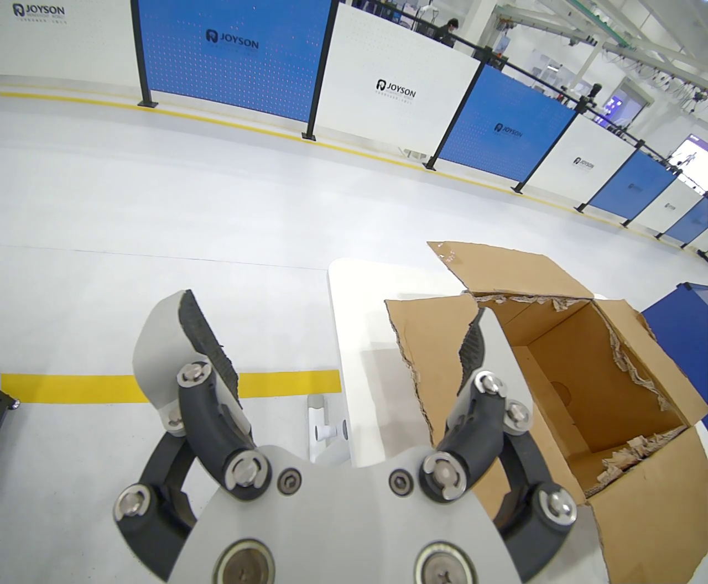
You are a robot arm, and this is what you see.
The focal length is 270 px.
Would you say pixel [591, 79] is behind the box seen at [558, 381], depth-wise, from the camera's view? Yes.
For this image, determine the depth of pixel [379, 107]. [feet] Roughly 8.2 ft.
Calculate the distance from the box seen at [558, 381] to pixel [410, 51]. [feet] Roughly 9.4 ft.
